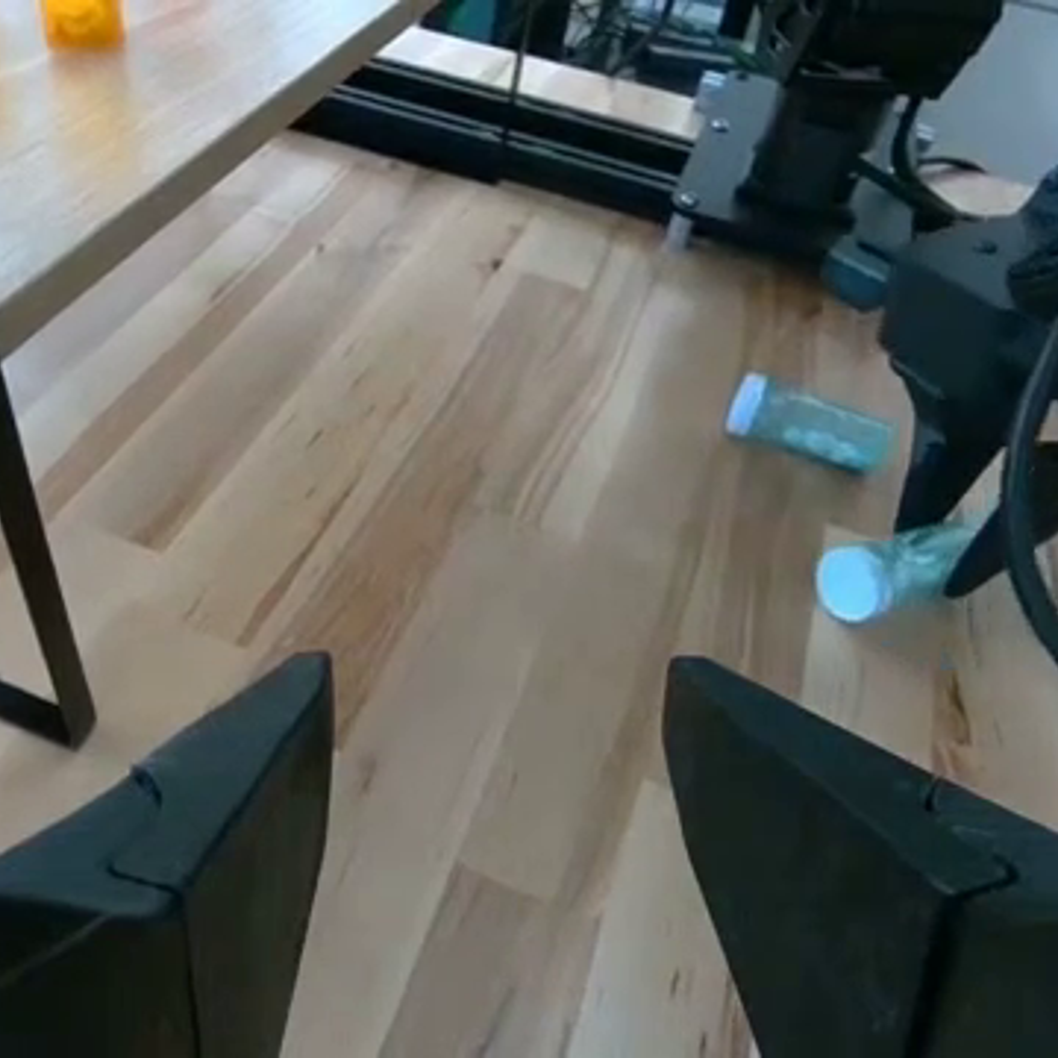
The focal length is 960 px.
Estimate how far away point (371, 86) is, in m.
0.58
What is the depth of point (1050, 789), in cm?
30.7
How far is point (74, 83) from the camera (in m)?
0.26
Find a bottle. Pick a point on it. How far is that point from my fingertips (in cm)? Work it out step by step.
Where the fingertips would meet: pixel (518, 704), depth ≈ 11.0 cm
Bottle: pixel (889, 568), depth ≈ 34.1 cm
Ahead = object depth − fingertip depth = 34.1 − 11.0 = 23.1 cm
Right of the fingertips ≈ 15.5 cm
Down from the fingertips ≈ -0.8 cm
Distance = √(ahead² + right² + down²) = √(23.1² + 15.5² + (-0.8)²) = 27.8 cm
